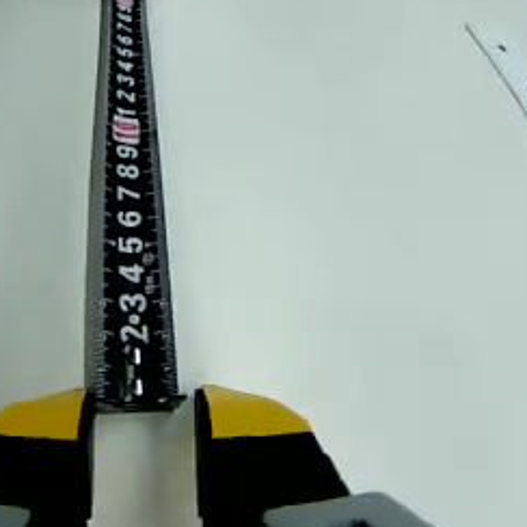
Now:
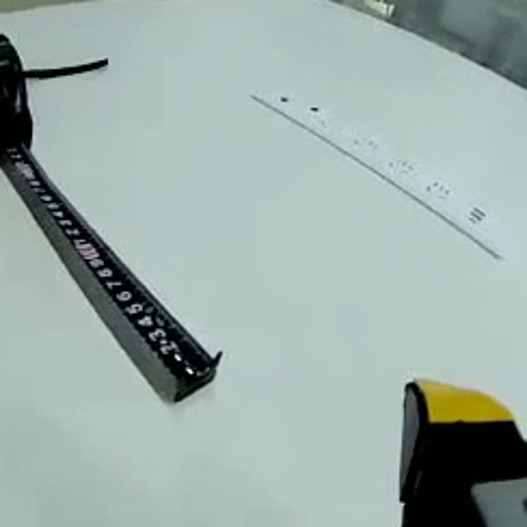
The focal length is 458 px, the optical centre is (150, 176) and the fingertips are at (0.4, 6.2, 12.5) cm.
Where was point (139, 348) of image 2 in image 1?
[95, 306]
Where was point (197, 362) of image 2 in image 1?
[157, 379]
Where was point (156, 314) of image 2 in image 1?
[153, 269]
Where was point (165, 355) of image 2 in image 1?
[121, 342]
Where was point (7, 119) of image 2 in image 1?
out of view
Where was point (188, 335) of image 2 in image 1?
[169, 330]
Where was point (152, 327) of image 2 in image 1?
[134, 287]
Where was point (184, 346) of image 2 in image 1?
[155, 345]
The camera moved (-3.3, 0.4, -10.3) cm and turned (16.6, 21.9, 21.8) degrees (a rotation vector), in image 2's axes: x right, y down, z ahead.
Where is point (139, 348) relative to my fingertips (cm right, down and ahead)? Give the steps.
Same point in image 1: (95, 306)
Lens distortion: small
Corrected for the turn = (95, 306) rotated by (-16.6, -21.9, -21.8) degrees = (-21, 546)
Disparity in y = 546 - 348 = 198 px
Pixels from centre = 546 - 176 = 370 px
Depth = (focal length * move down - pixels from centre * move ahead) / disparity = (458 * 0.4 - 370 * (-10.3)) / 198 = (183.2 - (-3811)) / 198 = 3994.2 / 198 = 20.2 cm
Right of the camera ≈ -0.5 cm
Down from the camera ≈ 8.0 cm
Offset = (right, down, depth) - fingertips = (-0.5, 8.0, 20.2) - (0.4, 6.2, 12.5) = (-0.9, 1.8, 7.7) cm
Would the fingertips close on that exact spot? no
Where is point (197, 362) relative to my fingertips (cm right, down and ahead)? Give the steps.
Same point in image 1: (157, 379)
Lens distortion: large, but it mostly cancels out here
Corrected for the turn = (157, 379) rotated by (-16.6, -21.9, -21.8) degrees = (87, 592)
Disparity in y = 592 - 362 = 230 px
Pixels from centre = 592 - 176 = 416 px
Depth = (focal length * move down - pixels from centre * move ahead) / disparity = (458 * 0.4 - 416 * (-10.3)) / 230 = (183.2 - (-4284.8)) / 230 = 4468 / 230 = 19.4 cm
Right of the camera ≈ 2.1 cm
Down from the camera ≈ 8.4 cm
Offset = (right, down, depth) - fingertips = (2.1, 8.4, 19.4) - (0.4, 6.2, 12.5) = (1.7, 2.2, 6.9) cm
Would the fingertips close on that exact spot? no
